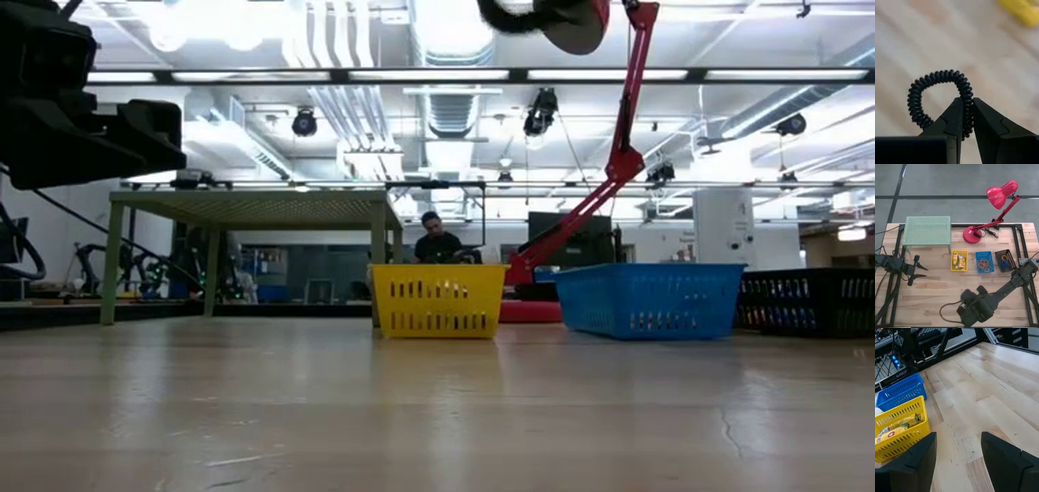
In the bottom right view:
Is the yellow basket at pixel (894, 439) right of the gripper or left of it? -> left
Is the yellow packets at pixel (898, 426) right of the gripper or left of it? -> left
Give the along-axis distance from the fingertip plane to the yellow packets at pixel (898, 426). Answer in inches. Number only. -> 7.5
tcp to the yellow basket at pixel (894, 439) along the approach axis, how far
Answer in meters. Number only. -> 0.146
